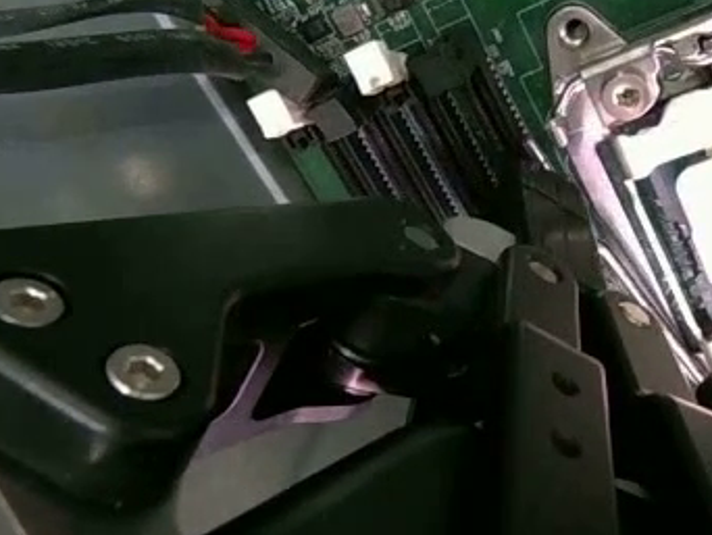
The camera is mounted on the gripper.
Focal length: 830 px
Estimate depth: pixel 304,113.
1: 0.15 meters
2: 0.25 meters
1: 0.15 meters
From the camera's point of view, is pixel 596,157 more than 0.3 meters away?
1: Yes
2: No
2: No
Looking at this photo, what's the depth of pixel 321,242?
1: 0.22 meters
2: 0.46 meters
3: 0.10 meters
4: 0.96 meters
3: 0.10 meters
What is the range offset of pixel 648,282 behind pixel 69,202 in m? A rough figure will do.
0.03 meters.
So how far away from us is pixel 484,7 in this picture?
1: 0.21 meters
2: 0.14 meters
2: 0.14 meters
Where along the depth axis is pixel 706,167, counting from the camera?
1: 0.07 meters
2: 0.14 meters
2: 0.14 meters
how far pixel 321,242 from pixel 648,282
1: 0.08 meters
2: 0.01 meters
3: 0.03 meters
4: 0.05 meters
1: 0.08 meters
